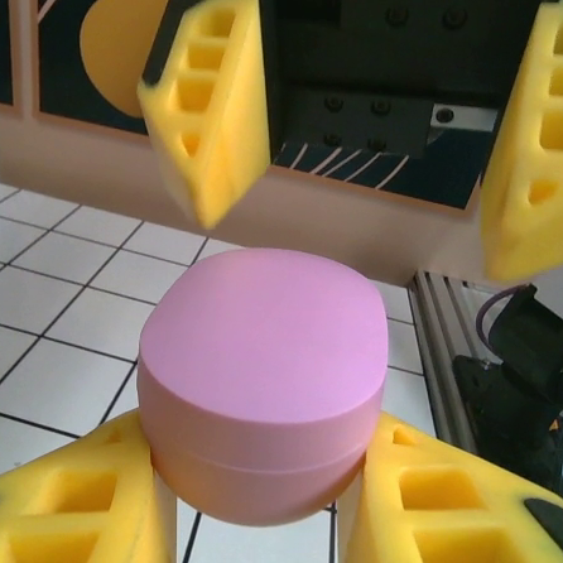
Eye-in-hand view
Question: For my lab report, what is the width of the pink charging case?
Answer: Around 3.5 centimeters

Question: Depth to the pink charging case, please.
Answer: Around 6.9 centimeters

